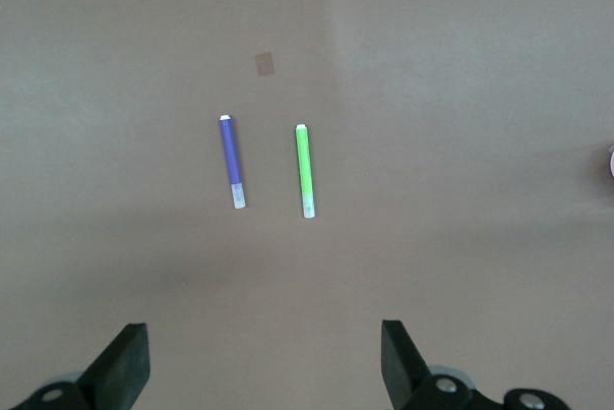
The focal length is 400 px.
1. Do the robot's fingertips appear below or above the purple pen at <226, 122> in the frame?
below
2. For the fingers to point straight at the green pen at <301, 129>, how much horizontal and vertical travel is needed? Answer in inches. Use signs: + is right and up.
(0.9, 3.9)
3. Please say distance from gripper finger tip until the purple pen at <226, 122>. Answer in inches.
16.5
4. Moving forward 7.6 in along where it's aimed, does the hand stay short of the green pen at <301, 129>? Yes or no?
yes
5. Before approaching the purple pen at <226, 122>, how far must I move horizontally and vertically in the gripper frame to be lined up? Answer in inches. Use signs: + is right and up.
(-3.2, 4.3)
